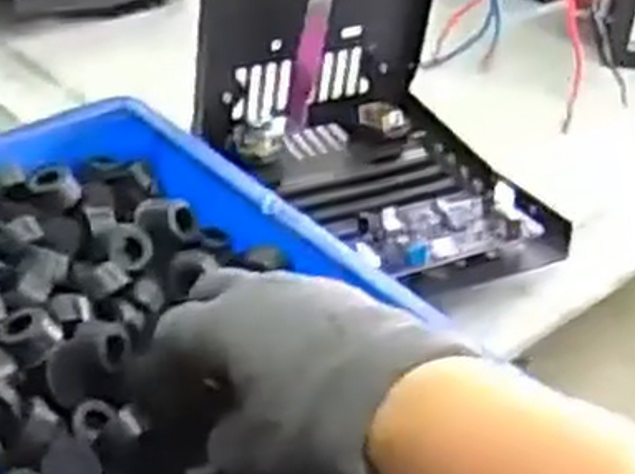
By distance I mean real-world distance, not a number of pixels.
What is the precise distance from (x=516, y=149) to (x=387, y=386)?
0.484 meters

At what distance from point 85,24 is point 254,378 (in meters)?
0.560

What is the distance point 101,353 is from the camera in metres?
0.491

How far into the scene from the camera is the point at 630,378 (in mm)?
774

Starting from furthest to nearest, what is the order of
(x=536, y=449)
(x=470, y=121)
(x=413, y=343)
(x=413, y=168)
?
(x=470, y=121)
(x=413, y=168)
(x=413, y=343)
(x=536, y=449)

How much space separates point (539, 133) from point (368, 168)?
15.0 centimetres

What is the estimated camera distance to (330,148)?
0.772 metres

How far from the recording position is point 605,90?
0.857 m

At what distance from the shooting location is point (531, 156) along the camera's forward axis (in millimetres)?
845

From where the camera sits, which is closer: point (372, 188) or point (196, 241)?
point (196, 241)

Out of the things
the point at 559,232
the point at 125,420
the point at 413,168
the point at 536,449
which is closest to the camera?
the point at 536,449

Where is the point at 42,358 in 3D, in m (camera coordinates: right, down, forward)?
(-0.106, 0.047, 0.477)

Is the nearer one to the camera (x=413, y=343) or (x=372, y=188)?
(x=413, y=343)

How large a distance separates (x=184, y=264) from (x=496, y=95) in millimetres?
413

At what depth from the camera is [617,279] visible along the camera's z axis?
72.4 cm

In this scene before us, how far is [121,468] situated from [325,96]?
0.357m

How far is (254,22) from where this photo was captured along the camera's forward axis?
72.4 cm

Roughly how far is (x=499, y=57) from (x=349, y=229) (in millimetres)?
302

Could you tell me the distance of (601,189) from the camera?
31.74 inches

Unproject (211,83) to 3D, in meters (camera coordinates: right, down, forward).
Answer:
(-0.062, -0.090, 0.722)

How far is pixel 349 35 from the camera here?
77.3 cm

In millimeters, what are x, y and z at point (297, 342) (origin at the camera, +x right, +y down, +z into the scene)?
(-7, 35, 416)

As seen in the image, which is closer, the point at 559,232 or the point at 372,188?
the point at 559,232
